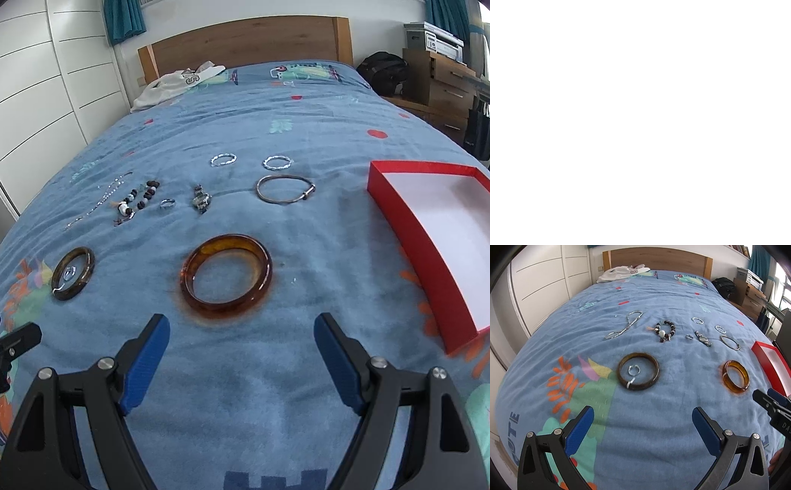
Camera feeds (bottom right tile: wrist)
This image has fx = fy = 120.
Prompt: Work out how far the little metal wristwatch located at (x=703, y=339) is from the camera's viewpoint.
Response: 0.258 metres

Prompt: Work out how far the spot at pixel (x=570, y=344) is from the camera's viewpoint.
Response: 0.250 metres

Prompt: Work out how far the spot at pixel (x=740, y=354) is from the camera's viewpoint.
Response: 0.227 metres

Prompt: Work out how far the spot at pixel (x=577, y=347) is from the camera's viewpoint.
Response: 0.240 metres

